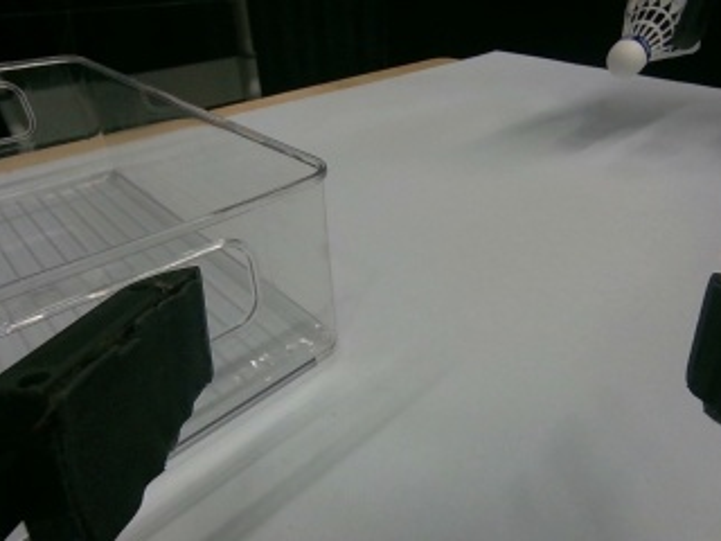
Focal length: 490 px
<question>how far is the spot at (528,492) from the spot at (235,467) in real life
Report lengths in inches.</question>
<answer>3.7</answer>
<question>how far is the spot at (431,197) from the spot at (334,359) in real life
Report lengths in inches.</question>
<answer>5.9</answer>
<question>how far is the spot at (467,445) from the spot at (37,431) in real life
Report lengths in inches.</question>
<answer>5.3</answer>
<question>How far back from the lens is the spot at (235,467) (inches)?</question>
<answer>6.3</answer>
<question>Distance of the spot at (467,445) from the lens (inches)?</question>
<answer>6.4</answer>
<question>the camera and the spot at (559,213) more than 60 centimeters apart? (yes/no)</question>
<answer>No</answer>
